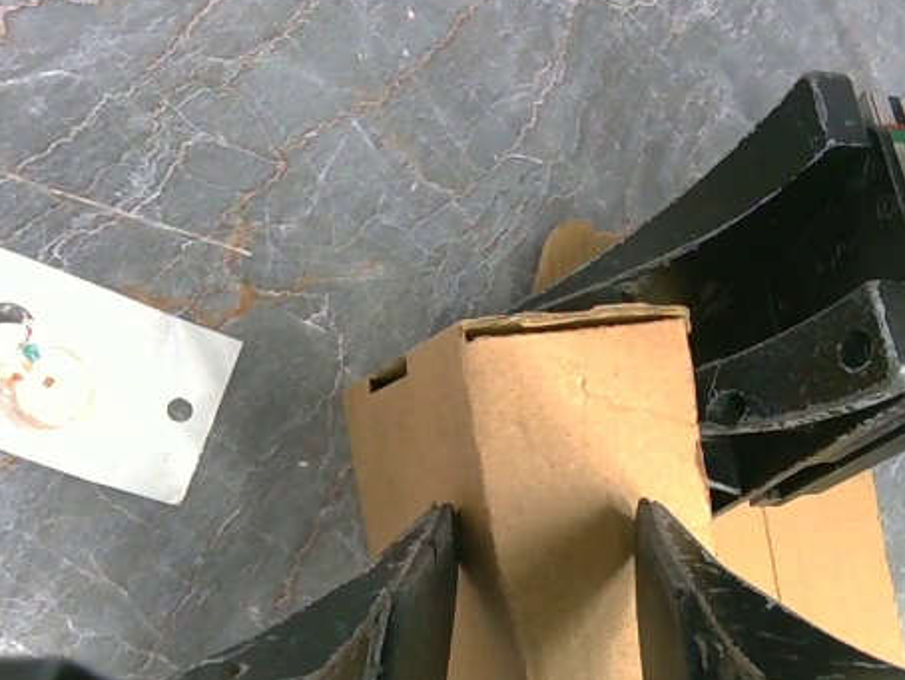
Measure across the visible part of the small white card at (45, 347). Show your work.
Real size ≈ 4.3 cm
Endpoints: (5, 449), (74, 277)
Size in pixels = √((74 - 5)² + (449 - 277)²) = 185 px
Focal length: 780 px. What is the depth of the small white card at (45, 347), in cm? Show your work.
Distance = focal length × real size / size in pixels = 780 × 4.3 / 185 = 18.1 cm
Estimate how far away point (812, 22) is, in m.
0.318
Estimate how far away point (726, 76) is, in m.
0.292
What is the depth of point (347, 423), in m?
0.211
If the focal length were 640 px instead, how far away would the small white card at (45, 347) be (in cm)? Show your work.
Distance = focal length × real size / size in pixels = 640 × 4.3 / 185 = 14.9 cm
